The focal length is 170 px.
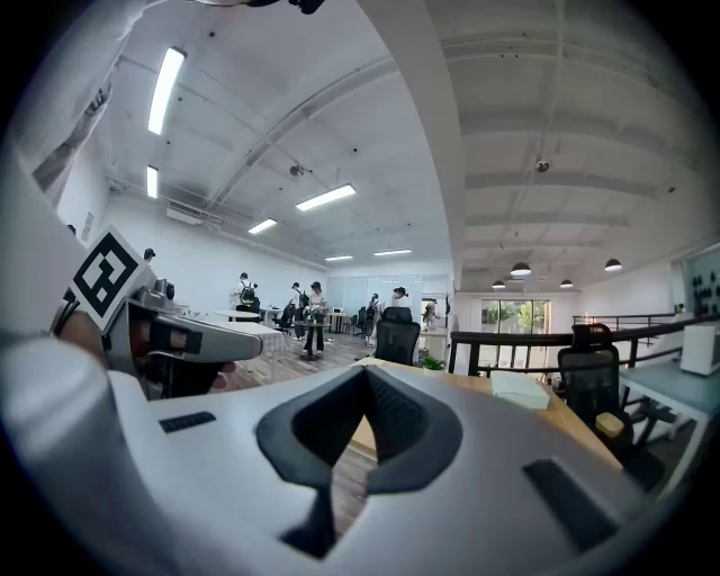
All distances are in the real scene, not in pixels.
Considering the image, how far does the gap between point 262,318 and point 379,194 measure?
16.125 ft

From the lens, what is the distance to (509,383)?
0.596 meters

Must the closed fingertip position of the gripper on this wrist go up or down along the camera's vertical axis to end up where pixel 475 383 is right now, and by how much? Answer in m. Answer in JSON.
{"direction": "down", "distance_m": 0.501}

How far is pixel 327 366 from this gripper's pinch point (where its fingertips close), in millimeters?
3231

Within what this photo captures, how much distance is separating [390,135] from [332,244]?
5031mm

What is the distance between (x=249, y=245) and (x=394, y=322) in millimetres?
5487

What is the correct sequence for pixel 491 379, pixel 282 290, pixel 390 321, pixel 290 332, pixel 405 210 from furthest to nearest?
pixel 282 290, pixel 290 332, pixel 405 210, pixel 390 321, pixel 491 379

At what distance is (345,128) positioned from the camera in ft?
6.619

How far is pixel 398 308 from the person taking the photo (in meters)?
1.923

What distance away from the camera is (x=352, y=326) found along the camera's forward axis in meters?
6.044

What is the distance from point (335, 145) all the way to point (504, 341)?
3.359 m

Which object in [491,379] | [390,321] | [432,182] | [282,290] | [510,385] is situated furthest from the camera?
[282,290]

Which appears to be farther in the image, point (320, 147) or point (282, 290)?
point (282, 290)

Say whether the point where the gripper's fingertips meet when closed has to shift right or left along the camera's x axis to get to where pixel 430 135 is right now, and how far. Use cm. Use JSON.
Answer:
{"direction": "right", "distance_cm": 38.6}

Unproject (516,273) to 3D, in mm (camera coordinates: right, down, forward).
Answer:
(3730, -261, 3389)

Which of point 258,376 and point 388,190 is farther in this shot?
point 388,190

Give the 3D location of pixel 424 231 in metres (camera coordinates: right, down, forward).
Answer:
(1.843, -1.689, 5.081)

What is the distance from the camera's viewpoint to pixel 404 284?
576.5 centimetres

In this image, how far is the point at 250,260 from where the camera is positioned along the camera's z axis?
4954mm

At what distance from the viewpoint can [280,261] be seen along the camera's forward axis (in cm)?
589.1

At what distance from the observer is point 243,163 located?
2251 mm

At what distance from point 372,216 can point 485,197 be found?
113.62 inches

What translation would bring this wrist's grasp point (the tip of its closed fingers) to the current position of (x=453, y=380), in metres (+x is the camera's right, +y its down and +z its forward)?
(0.511, 0.503, 0.731)

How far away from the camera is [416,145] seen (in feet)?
7.368

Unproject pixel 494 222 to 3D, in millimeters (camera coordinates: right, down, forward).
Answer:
(3296, -1607, 3619)

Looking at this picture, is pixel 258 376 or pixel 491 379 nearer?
pixel 491 379

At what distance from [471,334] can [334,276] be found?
607.5 cm
